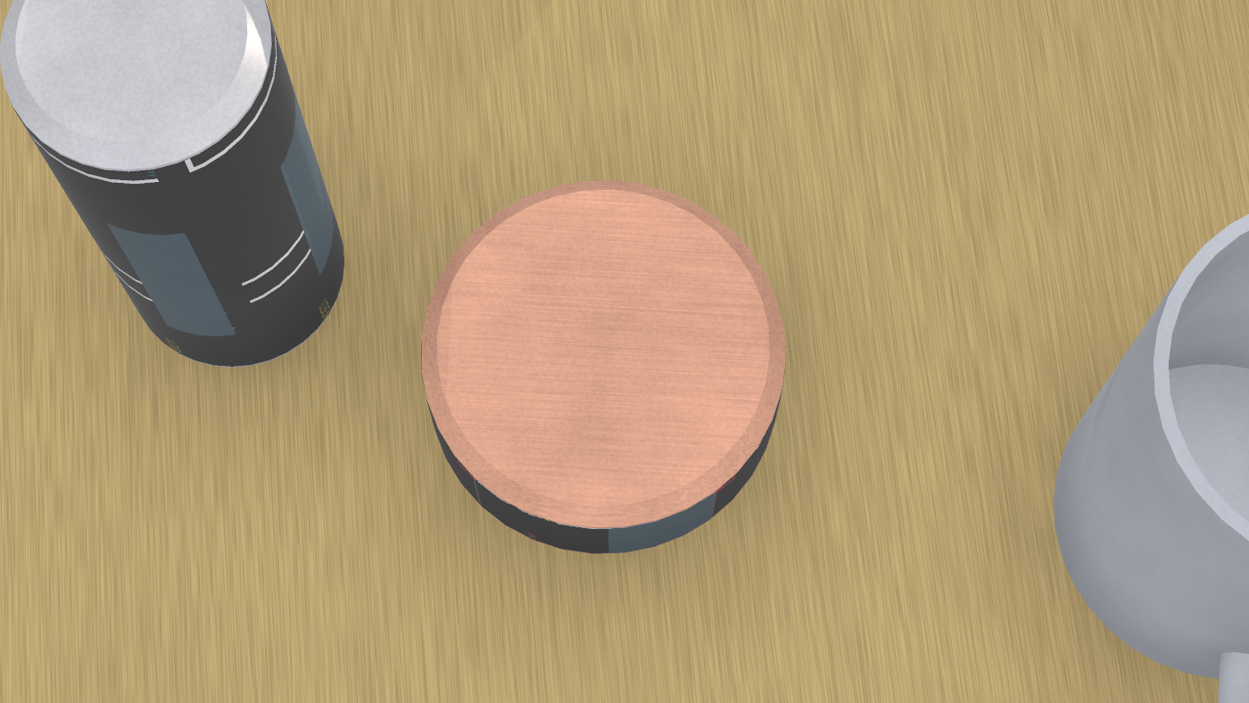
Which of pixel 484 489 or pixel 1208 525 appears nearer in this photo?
pixel 1208 525

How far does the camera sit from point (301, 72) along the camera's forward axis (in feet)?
1.929

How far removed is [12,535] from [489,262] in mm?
134

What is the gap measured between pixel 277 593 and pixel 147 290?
3.25 inches

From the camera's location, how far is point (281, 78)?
0.461 metres

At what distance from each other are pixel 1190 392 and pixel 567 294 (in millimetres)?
155

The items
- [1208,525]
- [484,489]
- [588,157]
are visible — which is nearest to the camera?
[1208,525]

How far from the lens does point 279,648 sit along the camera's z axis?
542 mm

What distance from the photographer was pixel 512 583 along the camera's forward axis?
0.547 m

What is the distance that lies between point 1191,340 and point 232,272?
22.2 cm

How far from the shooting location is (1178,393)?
0.558 metres

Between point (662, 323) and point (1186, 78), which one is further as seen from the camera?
point (1186, 78)

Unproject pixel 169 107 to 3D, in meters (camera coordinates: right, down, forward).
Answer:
(-0.087, -0.047, 0.439)

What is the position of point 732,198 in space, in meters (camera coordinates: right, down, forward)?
(0.027, -0.039, 0.578)

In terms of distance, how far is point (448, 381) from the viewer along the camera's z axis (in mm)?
526

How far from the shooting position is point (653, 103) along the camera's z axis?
0.586 m

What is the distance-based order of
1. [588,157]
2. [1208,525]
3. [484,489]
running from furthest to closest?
1. [588,157]
2. [484,489]
3. [1208,525]

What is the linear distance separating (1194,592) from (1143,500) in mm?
26

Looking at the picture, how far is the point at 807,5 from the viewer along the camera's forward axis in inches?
23.40

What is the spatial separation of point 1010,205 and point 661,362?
0.109 metres

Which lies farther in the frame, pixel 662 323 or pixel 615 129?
pixel 615 129

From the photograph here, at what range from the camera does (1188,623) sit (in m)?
0.503

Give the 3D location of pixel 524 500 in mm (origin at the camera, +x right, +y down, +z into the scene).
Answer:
(-23, 34, 520)
